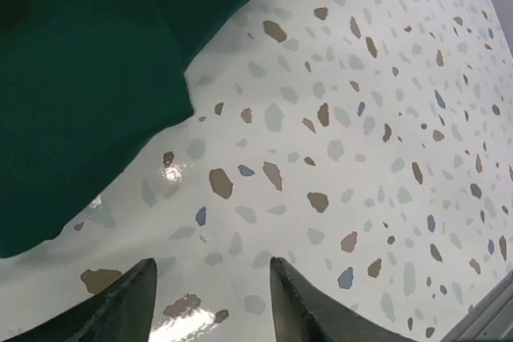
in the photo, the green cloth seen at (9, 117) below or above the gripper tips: Above.
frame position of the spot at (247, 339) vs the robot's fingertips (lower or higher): Lower.
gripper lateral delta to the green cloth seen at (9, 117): Left 2.6 in.
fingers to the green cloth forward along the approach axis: 0.9 in.
